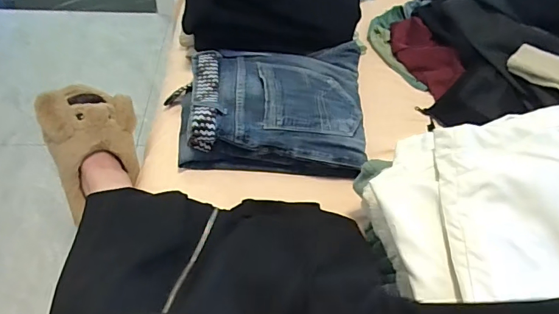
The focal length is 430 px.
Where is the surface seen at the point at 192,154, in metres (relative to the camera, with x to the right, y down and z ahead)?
(-0.142, -0.004, 0.705)

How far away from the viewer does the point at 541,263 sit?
43.6 cm

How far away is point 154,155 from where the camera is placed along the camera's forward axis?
78.3 centimetres

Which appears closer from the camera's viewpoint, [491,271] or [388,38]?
[491,271]

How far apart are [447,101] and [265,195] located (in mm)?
419

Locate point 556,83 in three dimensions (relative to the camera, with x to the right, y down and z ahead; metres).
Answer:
(0.464, -0.124, 0.722)

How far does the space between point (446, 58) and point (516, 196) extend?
18.41 inches

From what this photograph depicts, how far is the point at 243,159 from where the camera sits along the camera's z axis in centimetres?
70.2

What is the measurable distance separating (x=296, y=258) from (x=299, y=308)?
6.1 cm

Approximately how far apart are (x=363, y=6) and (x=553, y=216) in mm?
751

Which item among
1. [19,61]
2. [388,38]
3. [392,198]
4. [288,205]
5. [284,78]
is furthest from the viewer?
[19,61]

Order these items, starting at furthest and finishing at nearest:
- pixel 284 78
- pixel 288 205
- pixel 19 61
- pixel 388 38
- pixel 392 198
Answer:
pixel 19 61
pixel 388 38
pixel 284 78
pixel 288 205
pixel 392 198

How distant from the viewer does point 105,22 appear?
1.840m

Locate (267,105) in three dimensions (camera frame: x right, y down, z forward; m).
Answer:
(-0.021, -0.085, 0.710)

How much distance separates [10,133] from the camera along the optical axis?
1.462 meters

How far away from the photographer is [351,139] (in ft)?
2.354

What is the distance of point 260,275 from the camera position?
1.436ft

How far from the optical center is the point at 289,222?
1.819 feet

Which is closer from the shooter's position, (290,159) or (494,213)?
(494,213)

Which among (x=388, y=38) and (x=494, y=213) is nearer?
(x=494, y=213)

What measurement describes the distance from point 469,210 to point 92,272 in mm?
403

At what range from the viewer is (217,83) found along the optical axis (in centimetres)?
74.0

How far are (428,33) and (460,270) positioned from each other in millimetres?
618
